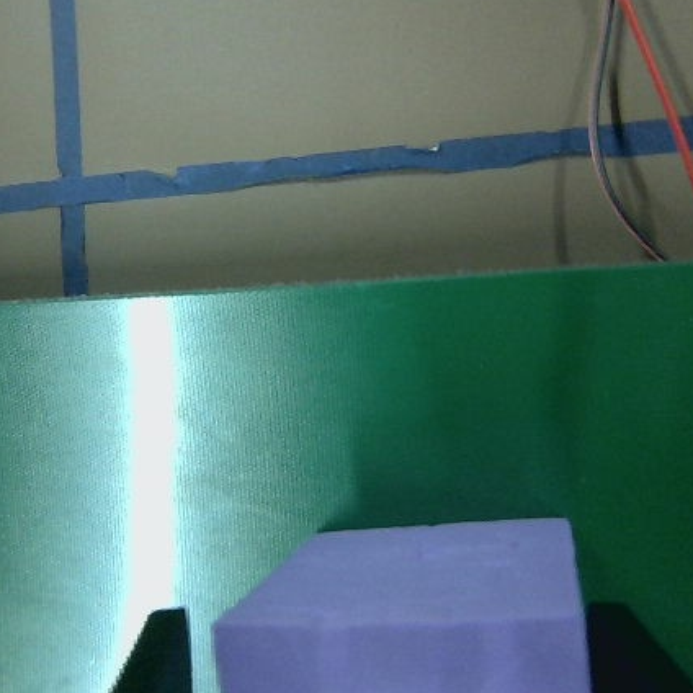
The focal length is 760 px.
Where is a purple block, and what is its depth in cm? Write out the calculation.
Position in the image: (406, 636)
Endpoints: (216, 652), (583, 633)
Span in pixels = sqrt((583 - 216)^2 + (652 - 633)^2) = 367 px
Real span ≈ 6.1 cm
Depth = focal length * real span / span in pixels = 760 * 6.1 / 367 = 12.6 cm
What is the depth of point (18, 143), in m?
0.277
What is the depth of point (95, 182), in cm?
26.9
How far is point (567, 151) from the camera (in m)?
0.227
